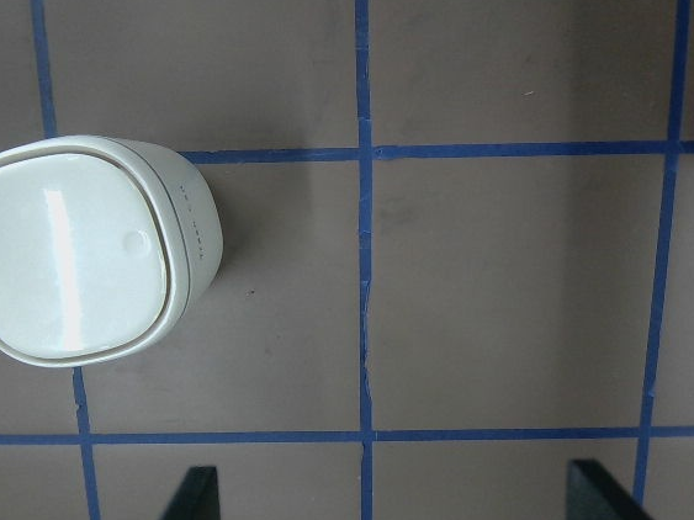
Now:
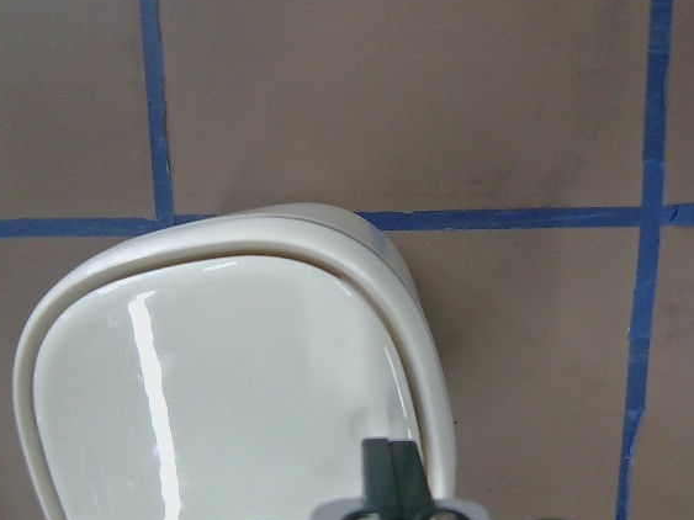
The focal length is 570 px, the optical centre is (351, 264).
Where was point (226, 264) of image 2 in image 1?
[55, 157]
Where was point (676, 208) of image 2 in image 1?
[379, 148]
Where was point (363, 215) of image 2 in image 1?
[182, 153]
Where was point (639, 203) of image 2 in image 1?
[357, 145]
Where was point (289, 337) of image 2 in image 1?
[90, 195]
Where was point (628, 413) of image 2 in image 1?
[361, 282]
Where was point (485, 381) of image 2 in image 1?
[270, 263]
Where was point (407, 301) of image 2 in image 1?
[154, 179]
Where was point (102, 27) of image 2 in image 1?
[6, 28]
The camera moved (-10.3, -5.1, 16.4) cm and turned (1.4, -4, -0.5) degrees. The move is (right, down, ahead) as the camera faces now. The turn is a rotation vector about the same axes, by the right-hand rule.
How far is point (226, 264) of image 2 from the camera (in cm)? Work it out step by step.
Match in image 1: (55, 157)
Lens distortion: small
Without the rotation = (55, 157) rotated by (-1.4, 4, 0.5) degrees = (106, 172)
Shift in x = 106 - 226 = -120 px
Pixels from centre = 106 - 351 = -245 px
Depth = (focal length * move right - pixels from centre * move ahead) / shift = (570 * (-10.3) - (-245) * 16.4) / (-120) = (-5871 - (-4018)) / (-120) = -1853 / (-120) = 15.4 cm
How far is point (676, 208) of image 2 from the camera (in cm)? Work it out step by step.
Match in image 1: (379, 148)
Lens distortion: small
Without the rotation = (379, 148) rotated by (-1.4, 4, 0.5) degrees = (420, 162)
Shift in x = 420 - 676 = -256 px
Pixels from centre = 420 - 351 = 69 px
Depth = (focal length * move right - pixels from centre * move ahead) / shift = (570 * (-10.3) - 69 * 16.4) / (-256) = (-5871 - 1131.6) / (-256) = -7002.6 / (-256) = 27.4 cm
